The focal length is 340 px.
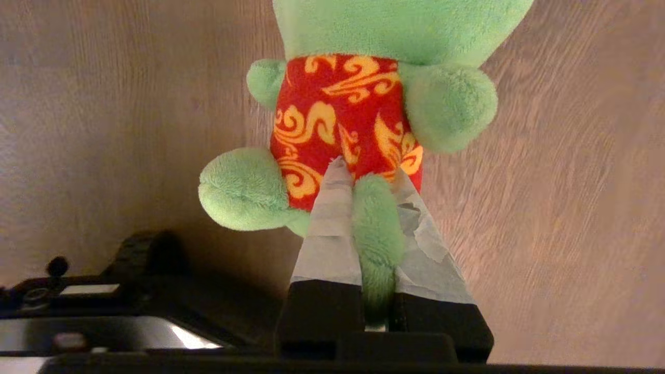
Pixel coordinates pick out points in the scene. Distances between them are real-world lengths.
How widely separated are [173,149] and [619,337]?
102.7 cm

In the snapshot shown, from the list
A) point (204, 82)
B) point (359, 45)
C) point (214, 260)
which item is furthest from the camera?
point (214, 260)

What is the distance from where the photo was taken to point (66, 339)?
42.1 cm

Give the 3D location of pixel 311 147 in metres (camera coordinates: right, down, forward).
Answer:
(-0.009, -0.016, 0.132)

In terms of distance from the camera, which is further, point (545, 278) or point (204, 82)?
point (545, 278)

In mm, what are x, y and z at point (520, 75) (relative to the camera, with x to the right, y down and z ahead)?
(310, -191, 554)

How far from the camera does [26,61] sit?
1.789ft

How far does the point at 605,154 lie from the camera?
23.75 inches

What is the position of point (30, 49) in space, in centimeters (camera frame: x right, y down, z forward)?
(-49.4, -22.8, 53.8)

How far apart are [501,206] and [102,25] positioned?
2.493ft

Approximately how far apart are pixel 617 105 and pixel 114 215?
942mm

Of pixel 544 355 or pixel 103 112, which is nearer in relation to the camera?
pixel 103 112

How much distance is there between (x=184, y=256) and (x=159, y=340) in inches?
10.54

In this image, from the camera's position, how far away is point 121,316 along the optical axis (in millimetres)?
420

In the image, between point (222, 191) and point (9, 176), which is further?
point (9, 176)

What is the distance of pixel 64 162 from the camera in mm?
607

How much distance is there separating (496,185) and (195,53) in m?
0.58

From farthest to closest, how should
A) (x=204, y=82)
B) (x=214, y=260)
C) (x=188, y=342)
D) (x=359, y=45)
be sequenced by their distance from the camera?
1. (x=214, y=260)
2. (x=204, y=82)
3. (x=188, y=342)
4. (x=359, y=45)

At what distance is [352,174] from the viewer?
12.4cm

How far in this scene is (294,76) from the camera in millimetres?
135

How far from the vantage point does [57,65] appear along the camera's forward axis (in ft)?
1.80

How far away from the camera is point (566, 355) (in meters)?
0.76

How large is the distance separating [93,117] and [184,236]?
0.27m
